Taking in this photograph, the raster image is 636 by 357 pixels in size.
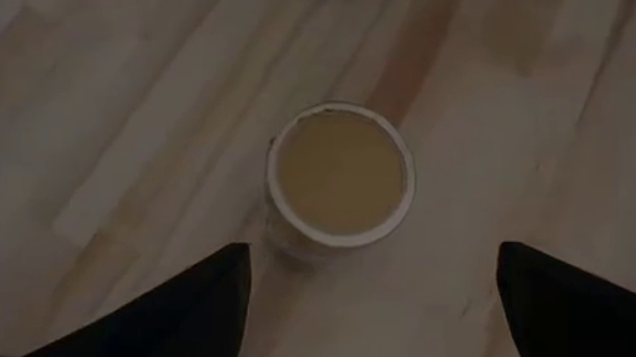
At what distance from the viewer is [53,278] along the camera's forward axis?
0.262 meters

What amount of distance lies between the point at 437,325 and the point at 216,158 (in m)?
0.168

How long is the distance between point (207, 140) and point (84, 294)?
10.9cm

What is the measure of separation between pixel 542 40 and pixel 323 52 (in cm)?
16.9

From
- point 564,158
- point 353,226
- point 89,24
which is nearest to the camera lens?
point 353,226

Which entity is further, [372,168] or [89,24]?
[89,24]

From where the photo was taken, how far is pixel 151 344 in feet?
0.205

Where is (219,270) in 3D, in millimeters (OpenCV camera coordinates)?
(-18, 17, 89)

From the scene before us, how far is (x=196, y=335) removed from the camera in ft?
0.244

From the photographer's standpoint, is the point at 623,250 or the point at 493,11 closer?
the point at 623,250

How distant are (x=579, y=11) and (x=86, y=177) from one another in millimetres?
372

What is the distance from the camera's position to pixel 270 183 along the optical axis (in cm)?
18.0

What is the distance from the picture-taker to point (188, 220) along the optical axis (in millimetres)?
281

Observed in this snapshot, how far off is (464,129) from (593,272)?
0.425ft

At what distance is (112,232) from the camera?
0.894 ft

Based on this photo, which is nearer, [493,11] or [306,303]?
[306,303]

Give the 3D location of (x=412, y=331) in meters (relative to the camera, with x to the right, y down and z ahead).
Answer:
(0.057, 0.092, 0.283)

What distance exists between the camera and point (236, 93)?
0.305 metres

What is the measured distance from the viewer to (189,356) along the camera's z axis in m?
0.072

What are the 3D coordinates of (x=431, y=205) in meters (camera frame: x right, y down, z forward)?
(0.073, 0.018, 0.306)

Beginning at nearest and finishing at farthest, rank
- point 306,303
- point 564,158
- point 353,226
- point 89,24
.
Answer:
point 353,226, point 306,303, point 89,24, point 564,158

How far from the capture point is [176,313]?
0.071 metres

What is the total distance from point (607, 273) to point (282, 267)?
21.8 cm
